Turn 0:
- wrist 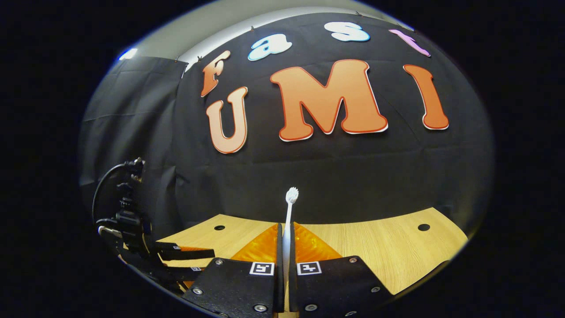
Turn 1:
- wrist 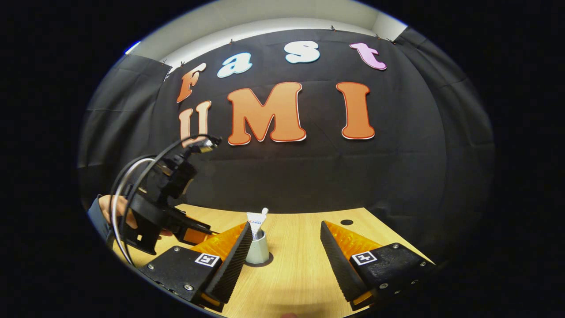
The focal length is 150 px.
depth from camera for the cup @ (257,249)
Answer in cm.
26.9 cm
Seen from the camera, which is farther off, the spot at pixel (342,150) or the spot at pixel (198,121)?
The spot at pixel (198,121)
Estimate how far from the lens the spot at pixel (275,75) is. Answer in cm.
53.4 cm
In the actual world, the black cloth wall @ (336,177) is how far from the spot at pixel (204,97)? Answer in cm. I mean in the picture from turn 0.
79.0 cm
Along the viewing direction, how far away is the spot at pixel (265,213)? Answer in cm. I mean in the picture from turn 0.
56.3 cm
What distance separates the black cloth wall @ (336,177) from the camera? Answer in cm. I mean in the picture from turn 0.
42.4 cm
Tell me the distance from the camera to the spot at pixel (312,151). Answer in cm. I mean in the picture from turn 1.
55.0 cm
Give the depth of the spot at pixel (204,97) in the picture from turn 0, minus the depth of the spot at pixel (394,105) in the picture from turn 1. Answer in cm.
17.5 cm
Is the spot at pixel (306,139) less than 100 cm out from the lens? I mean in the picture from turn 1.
Yes
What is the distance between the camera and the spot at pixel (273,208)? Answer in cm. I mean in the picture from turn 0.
54.0 cm
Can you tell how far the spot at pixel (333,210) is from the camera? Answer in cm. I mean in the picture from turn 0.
44.4 cm
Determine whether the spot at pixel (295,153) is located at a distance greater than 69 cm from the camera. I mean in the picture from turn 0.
No
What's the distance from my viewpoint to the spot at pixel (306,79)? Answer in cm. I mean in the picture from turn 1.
51.0 cm
